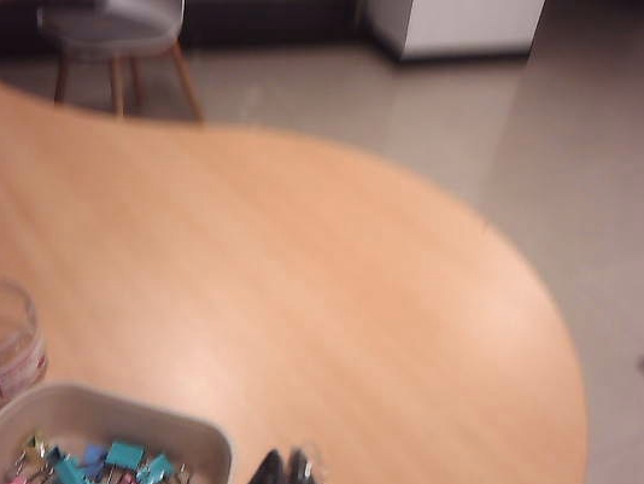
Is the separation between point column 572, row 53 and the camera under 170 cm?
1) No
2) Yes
1
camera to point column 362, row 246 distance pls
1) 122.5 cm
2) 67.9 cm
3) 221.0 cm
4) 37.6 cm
2
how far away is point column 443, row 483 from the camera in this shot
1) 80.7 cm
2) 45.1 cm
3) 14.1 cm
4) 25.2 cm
2
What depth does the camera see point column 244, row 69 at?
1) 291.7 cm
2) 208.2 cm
1
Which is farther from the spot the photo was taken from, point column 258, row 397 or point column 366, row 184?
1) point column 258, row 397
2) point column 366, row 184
2
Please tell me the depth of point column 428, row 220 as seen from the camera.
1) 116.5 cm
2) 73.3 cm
2
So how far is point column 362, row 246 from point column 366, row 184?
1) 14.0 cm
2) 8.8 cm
1
